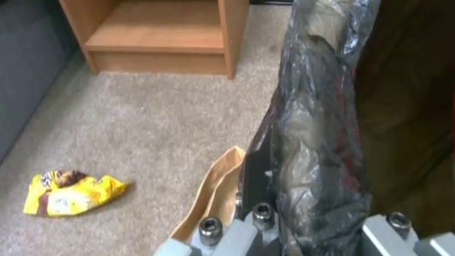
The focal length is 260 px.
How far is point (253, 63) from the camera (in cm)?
68.8
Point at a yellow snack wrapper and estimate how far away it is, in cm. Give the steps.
Position in the image: (60, 192)
Opposite edges: (28, 193), (123, 193)
Size in pixels = 123 - 28 = 95 px
Real size ~ 17.0 cm
Depth = focal length * real size / size in pixels = 260 * 17.0 / 95 = 46.5 cm
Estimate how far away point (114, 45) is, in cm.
64.6
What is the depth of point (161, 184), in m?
0.498
